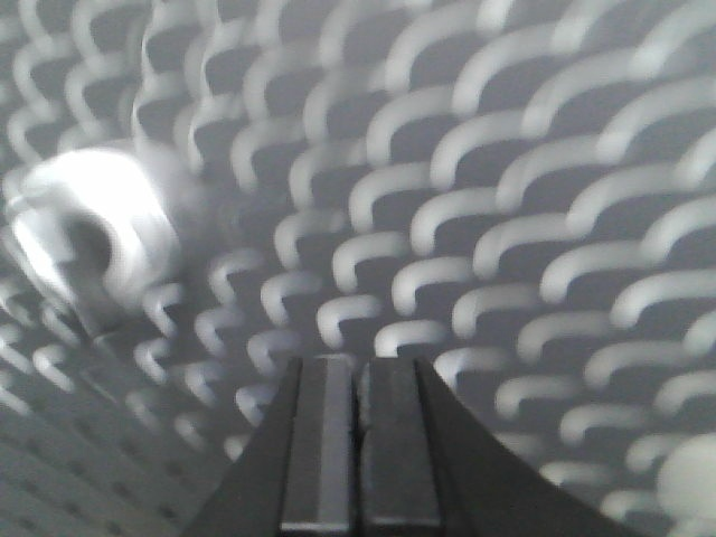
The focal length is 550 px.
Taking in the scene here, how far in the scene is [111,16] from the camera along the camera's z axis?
6.58 inches

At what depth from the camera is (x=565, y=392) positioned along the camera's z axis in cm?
15.3

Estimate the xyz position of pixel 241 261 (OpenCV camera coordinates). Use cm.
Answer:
(-3.7, 0.3, 17.3)

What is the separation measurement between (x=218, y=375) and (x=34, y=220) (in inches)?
2.87

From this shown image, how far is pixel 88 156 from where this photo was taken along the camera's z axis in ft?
0.57

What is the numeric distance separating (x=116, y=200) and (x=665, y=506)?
177mm

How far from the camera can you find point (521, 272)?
0.486 feet

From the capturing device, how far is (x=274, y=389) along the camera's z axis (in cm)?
18.0

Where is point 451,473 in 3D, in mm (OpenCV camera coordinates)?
(12, 29, 72)

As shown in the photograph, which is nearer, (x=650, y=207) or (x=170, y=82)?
(x=650, y=207)

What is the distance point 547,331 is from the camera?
0.493ft

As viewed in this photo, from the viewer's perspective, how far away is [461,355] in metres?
0.16

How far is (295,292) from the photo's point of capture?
17.0 cm

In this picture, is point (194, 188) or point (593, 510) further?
point (194, 188)

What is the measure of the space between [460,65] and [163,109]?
3.52 inches

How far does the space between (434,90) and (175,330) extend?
114mm

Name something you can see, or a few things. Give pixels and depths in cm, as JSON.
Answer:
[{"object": "blurred toggle switch", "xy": [94, 241], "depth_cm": 15.9}, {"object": "pegboard", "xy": [559, 169], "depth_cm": 14.0}]

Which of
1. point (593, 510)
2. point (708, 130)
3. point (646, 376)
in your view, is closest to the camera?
point (593, 510)
